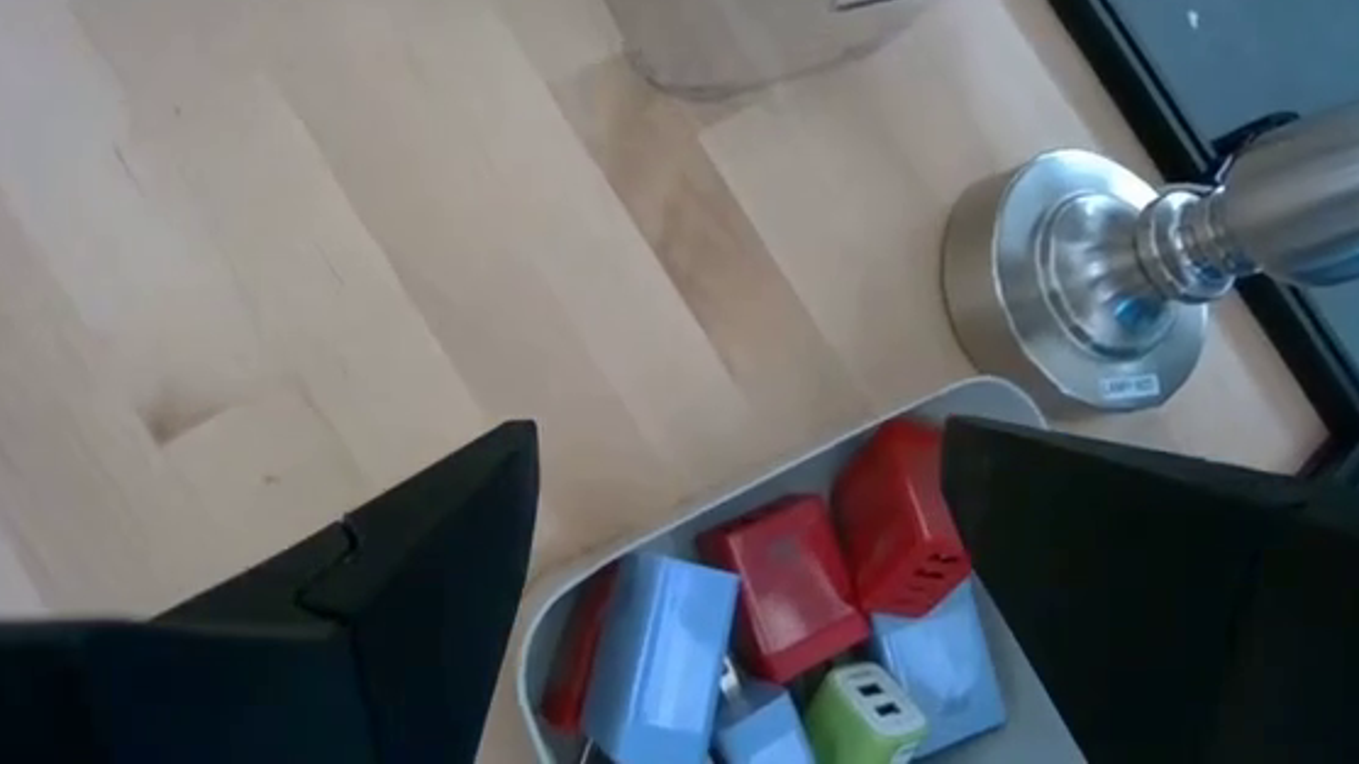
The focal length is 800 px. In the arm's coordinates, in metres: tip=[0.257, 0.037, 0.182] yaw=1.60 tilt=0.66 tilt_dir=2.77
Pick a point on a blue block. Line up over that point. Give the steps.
Blue block: pixel (655, 691)
Where the gripper would land: (544, 492)
Offset right in the picture ≈ 0.023 m
Offset up in the picture ≈ -0.057 m
Picture right, in the arm's axes = (cos(yaw), sin(yaw)) = (cos(1.60), sin(1.60)) = (-0.029, 1.000)
Picture up, in the arm's axes = (-sin(yaw), cos(yaw)) = (-1.000, -0.029)
Move = offset right × picture right + offset up × picture up = 0.023 × (-0.029, 1.000) + (-0.057) × (-1.000, -0.029) = (0.056, 0.025) m
Goal = tip + move = (0.257, 0.037) + (0.056, 0.025) = (0.313, 0.062) m
Length of the move = √(0.056² + 0.025²) = 0.061 m
Lined up to begin with (within 0.02 m)? 0.061 ≥ 0.02, so no
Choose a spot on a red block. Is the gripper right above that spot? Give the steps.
Red block: pixel (801, 618)
Where the gripper would land: (544, 492)
Offset right in the picture ≈ 0.089 m
Offset up in the picture ≈ -0.044 m
Picture right, in the arm's axes = (cos(yaw), sin(yaw)) = (cos(1.60), sin(1.60)) = (-0.029, 1.000)
Picture up, in the arm's axes = (-sin(yaw), cos(yaw)) = (-1.000, -0.029)
Move = offset right × picture right + offset up × picture up = 0.089 × (-0.029, 1.000) + (-0.044) × (-1.000, -0.029) = (0.041, 0.090) m
Goal = tip + move = (0.257, 0.037) + (0.041, 0.090) = (0.298, 0.127) m
Length of the move = √(0.041² + 0.090²) = 0.099 m
Lined up (within 0.02 m)? 0.099 ≥ 0.02, so no
